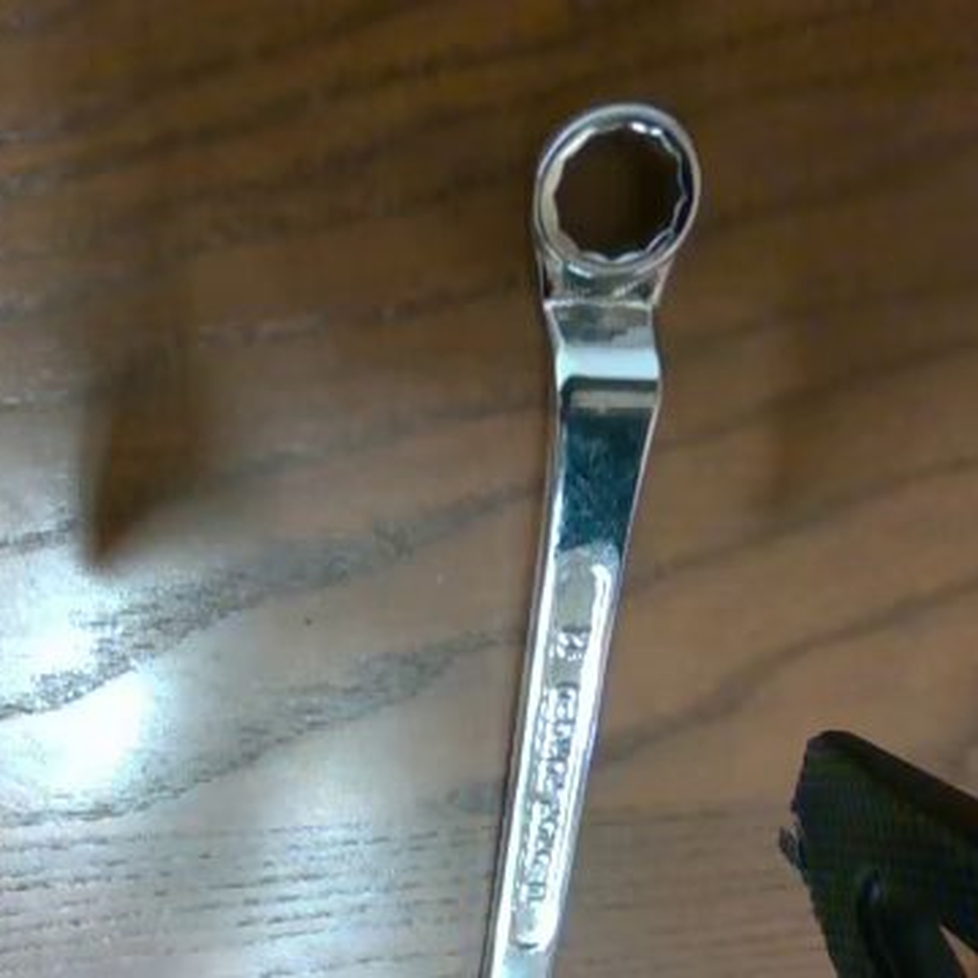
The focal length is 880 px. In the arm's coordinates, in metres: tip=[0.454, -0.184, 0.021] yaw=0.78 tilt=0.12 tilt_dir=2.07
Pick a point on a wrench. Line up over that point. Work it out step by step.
Wrench: pixel (585, 569)
Spot straight below the gripper: (356, 666)
Error right in the picture ≈ 0.027 m
Error up in the picture ≈ 0.021 m
Picture right, in the arm's axes = (cos(yaw), sin(yaw)) = (cos(0.78), sin(0.78)) = (0.711, 0.703)
Picture up, in the arm's axes = (-sin(yaw), cos(yaw)) = (-0.703, 0.711)
Move = error right × picture right + error up × picture up = 0.027 × (0.711, 0.703) + 0.021 × (-0.703, 0.711) = (0.004, 0.034) m
Target = tip + move = (0.454, -0.184) + (0.004, 0.034) = (0.458, -0.150) m
Distance to move = √(0.004² + 0.034²) = 0.034 m
Lined up before the move (within 0.02 m)? 0.034 ≥ 0.02, so no
